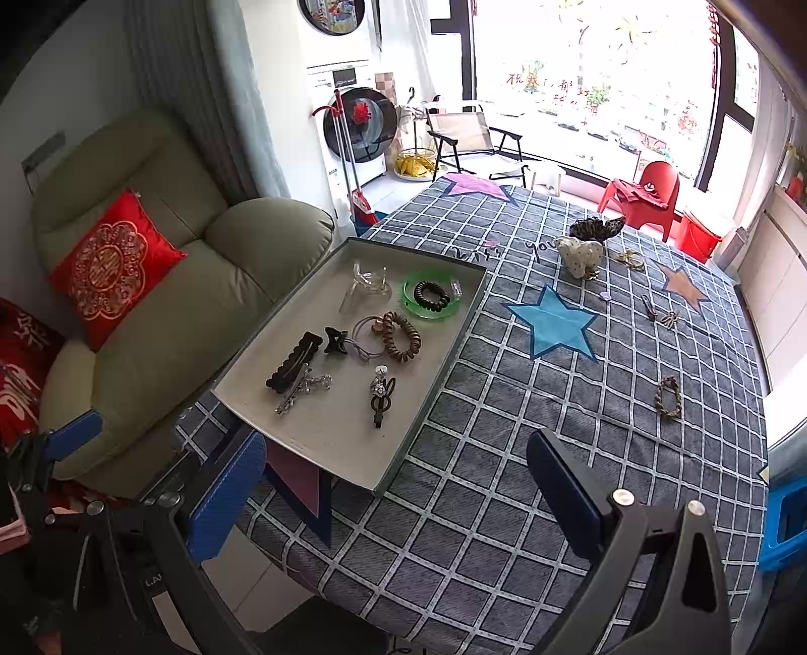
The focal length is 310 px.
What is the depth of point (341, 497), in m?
0.249
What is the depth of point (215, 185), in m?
0.892
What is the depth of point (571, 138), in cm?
151.7
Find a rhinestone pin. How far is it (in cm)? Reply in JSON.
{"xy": [303, 388], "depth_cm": 31.8}
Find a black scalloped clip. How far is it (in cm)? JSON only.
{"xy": [294, 362], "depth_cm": 34.0}
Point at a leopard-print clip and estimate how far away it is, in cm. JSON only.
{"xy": [595, 227], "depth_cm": 42.8}
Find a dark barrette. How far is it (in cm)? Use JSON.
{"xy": [384, 400], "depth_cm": 30.2}
